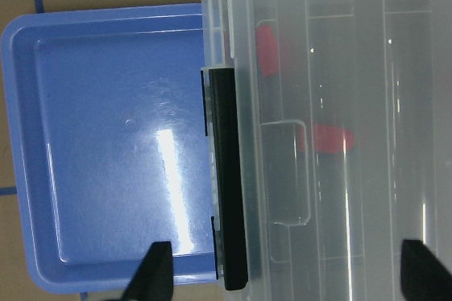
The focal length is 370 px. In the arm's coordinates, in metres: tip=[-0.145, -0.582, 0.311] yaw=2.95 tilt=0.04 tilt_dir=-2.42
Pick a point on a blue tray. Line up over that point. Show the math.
Blue tray: pixel (105, 94)
Where the gripper would land: (263, 138)
Offset right in the picture ≈ -0.194 m
Offset up in the picture ≈ 0.057 m
Picture right, in the arm's axes = (cos(yaw), sin(yaw)) = (cos(2.95), sin(2.95)) = (-0.982, 0.190)
Picture up, in the arm's axes = (-sin(yaw), cos(yaw)) = (-0.190, -0.982)
Move = offset right × picture right + offset up × picture up = -0.194 × (-0.982, 0.190) + 0.057 × (-0.190, -0.982) = (0.180, -0.093) m
Target = tip + move = (-0.145, -0.582) + (0.180, -0.093) = (0.035, -0.675) m
Distance to move = √(0.180² + (-0.093)²) = 0.203 m
Lined up before moving (within 0.02 m)? 0.203 ≥ 0.02, so no
